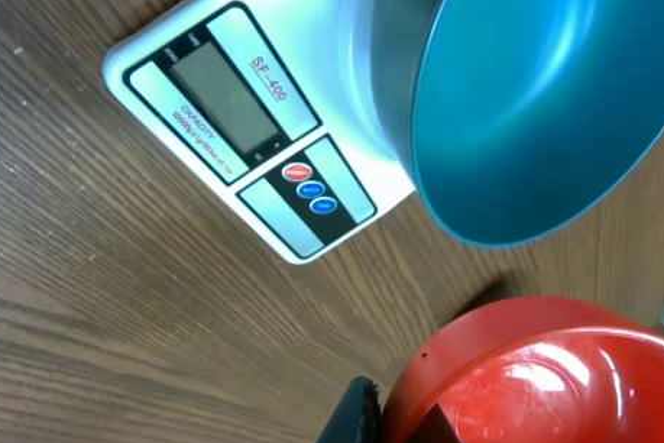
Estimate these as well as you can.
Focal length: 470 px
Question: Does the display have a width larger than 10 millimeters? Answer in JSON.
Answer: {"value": true}

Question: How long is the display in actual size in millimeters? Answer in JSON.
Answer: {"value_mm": 48}

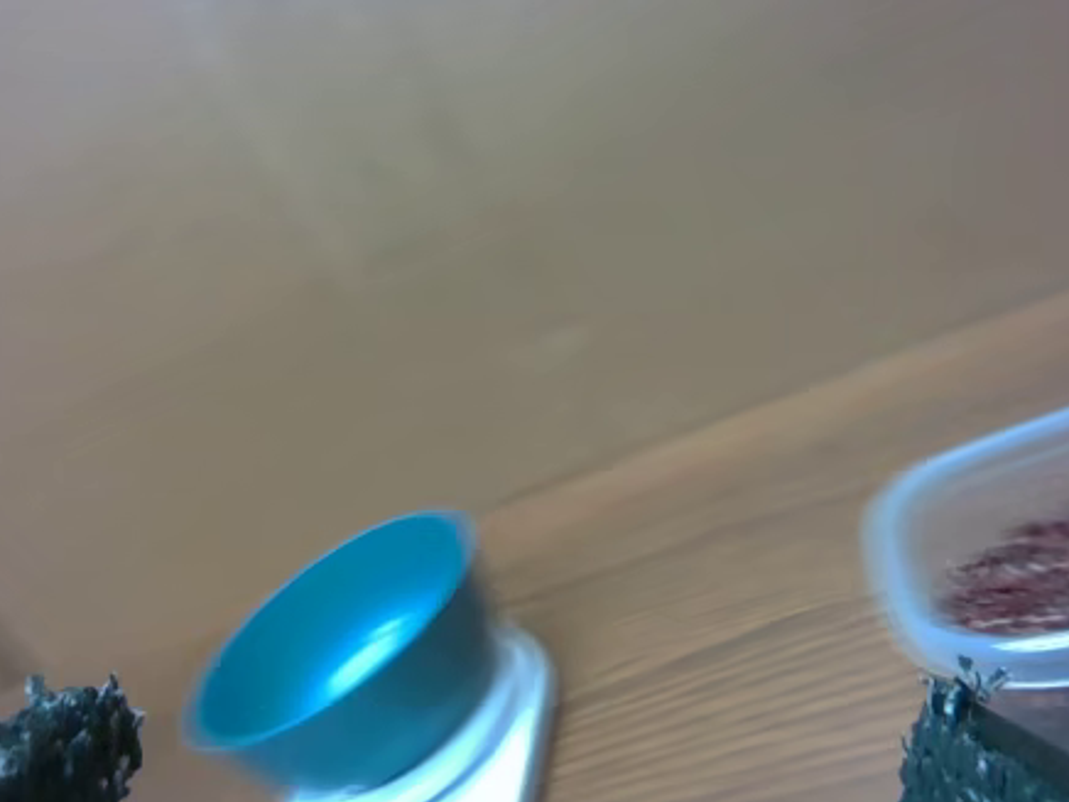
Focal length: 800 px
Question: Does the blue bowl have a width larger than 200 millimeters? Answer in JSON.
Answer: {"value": false}

